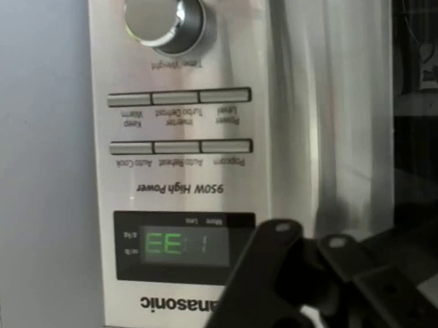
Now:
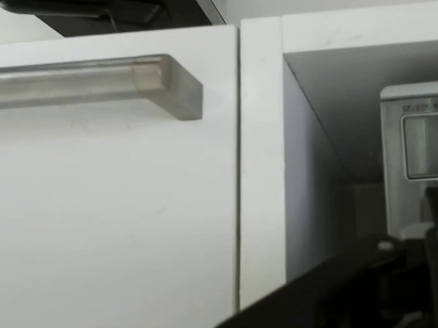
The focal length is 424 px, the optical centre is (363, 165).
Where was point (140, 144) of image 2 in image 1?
out of view
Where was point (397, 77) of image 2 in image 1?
out of view
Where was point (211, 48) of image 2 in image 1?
out of view
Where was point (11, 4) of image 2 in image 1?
out of view
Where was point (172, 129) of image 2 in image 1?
out of view
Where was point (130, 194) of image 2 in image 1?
out of view
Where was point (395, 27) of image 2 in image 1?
out of view
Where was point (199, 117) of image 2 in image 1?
out of view
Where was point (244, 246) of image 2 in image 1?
out of view
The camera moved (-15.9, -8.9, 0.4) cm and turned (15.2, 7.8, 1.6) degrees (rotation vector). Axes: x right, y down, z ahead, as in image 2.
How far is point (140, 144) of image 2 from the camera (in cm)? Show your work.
Same point in image 1: out of view, so can't triangulate
Depth ≈ 18.4 cm
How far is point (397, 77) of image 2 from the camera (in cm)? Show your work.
Same point in image 1: out of view, so can't triangulate
Depth ≈ 21.6 cm
